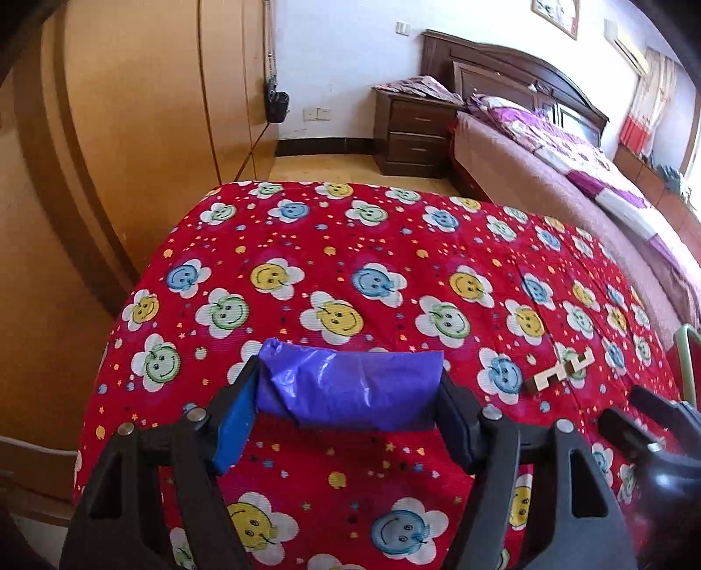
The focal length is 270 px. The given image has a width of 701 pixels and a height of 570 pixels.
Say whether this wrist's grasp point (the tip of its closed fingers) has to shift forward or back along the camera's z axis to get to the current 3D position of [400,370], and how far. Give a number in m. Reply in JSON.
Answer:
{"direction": "back", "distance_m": 0.034}

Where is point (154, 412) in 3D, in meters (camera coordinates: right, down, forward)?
(-0.113, 0.072, 0.116)

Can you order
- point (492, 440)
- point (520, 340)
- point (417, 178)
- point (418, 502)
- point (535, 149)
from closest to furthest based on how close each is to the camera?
point (492, 440) < point (418, 502) < point (520, 340) < point (535, 149) < point (417, 178)

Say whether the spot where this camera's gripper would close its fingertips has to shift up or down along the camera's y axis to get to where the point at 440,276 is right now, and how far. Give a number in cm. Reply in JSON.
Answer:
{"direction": "up", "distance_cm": 4.5}

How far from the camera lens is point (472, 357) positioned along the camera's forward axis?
154 millimetres

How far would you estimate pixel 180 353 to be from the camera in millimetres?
144

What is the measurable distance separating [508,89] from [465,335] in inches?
80.71

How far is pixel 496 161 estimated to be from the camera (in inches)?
39.45

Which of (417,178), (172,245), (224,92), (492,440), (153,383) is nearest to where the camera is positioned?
(492,440)

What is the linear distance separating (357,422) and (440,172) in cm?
171.4

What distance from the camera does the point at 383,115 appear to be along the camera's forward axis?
131.5cm

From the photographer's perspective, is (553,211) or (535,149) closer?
(553,211)

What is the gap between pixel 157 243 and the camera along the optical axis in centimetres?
33.2

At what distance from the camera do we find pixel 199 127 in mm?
428

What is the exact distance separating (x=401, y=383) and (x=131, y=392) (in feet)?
0.528

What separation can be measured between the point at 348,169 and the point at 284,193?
4.659 feet

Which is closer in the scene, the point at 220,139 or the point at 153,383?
the point at 153,383

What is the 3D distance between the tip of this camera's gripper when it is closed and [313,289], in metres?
0.069

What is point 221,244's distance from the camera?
213 mm

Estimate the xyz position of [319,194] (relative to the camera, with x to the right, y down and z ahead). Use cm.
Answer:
(-2.9, -10.0, 26.8)

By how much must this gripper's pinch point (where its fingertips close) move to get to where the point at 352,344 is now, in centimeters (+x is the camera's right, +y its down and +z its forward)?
(0.3, -0.2, 2.8)

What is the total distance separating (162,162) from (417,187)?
54.23 inches

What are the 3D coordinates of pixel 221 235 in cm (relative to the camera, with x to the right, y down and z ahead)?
(-11.3, -4.9, 22.1)

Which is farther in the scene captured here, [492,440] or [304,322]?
[304,322]

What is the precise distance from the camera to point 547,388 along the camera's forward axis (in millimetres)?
139

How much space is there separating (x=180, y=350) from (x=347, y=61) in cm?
178.7

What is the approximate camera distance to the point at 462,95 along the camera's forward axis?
125.6 centimetres
